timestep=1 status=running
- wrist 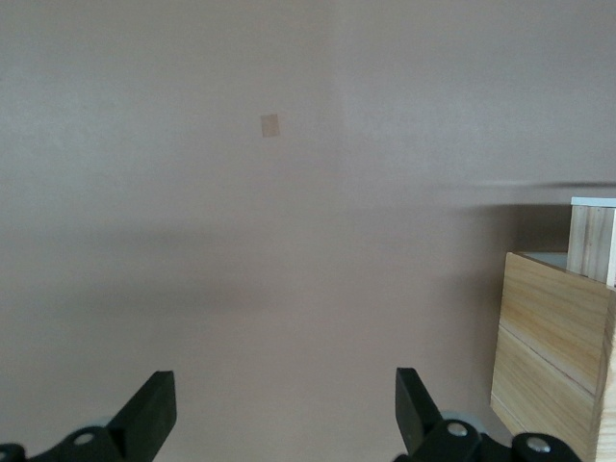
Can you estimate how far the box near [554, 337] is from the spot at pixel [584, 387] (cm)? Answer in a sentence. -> In the real scene, the spot at pixel [584, 387] and the box near [554, 337] are separated by 6.4 cm, point to point.
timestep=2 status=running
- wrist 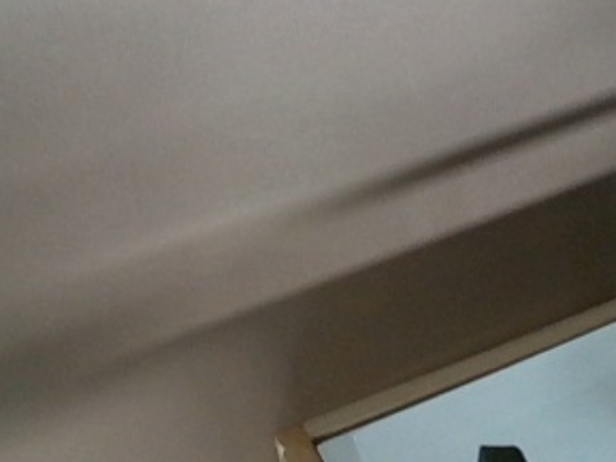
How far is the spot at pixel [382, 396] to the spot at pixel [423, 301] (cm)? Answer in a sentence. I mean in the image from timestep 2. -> Measured in 3D, the distance from the spot at pixel [382, 396] to the spot at pixel [423, 301] is 4.0 cm.
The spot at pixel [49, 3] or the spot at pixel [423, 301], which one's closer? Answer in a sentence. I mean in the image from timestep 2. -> In the depth comparison of the spot at pixel [423, 301] and the spot at pixel [49, 3], the closer one is the spot at pixel [49, 3].
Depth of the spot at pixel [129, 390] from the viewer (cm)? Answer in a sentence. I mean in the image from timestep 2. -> The depth of the spot at pixel [129, 390] is 30.2 cm.
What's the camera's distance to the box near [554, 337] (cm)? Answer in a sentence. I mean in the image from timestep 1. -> The box near [554, 337] has a depth from the camera of 44.9 cm.
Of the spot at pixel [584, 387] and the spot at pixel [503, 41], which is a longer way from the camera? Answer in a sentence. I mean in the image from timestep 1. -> Of the pair the spot at pixel [584, 387] and the spot at pixel [503, 41], the one farther out is the spot at pixel [503, 41].
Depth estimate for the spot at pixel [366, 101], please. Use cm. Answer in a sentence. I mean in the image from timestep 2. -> Relative to the camera, the spot at pixel [366, 101] sits at a depth of 29.4 cm.
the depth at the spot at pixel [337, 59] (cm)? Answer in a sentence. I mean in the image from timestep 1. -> The photo places the spot at pixel [337, 59] at a depth of 51.0 cm.
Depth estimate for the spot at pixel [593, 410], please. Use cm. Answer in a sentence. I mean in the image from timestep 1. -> Seen from the camera, the spot at pixel [593, 410] lies at a depth of 38.5 cm.
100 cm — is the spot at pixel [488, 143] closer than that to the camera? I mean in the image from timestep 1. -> yes
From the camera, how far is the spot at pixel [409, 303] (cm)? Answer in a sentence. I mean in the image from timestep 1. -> The estimated depth of the spot at pixel [409, 303] from the camera is 56.8 cm.
